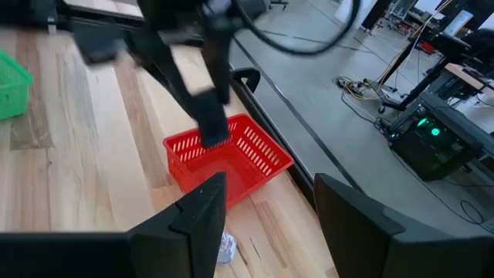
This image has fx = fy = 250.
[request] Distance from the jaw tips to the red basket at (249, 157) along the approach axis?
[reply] Something like 278 mm.
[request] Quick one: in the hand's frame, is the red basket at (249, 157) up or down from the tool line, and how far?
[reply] It's 115 mm down in the gripper's frame.
